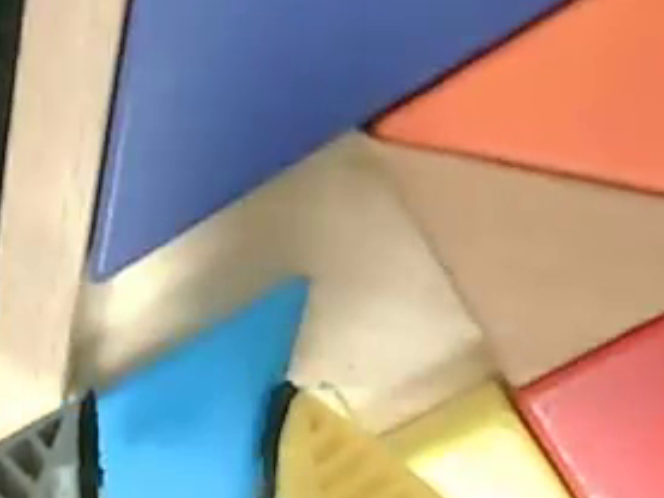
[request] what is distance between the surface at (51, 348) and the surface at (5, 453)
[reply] Around 2.4 cm.
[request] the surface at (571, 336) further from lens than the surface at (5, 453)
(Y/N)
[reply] Y.
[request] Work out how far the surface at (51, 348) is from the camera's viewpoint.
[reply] Around 13.2 cm.
